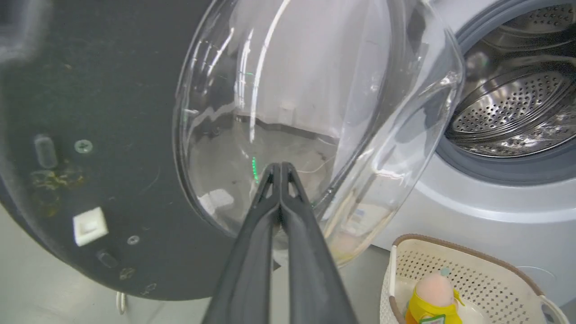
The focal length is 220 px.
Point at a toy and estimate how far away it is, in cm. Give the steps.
Pixel: (433, 304)
Endpoints: (411, 298), (459, 298)
Size in the image = 459 - 411 = 48 px
Physical size ≈ 9.2 cm
Distance = focal length * physical size / size in the image = 220 * 9.2 / 48 = 42.2 cm
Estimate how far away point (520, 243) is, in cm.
43.7
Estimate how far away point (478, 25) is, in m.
0.323
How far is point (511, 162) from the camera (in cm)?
40.9
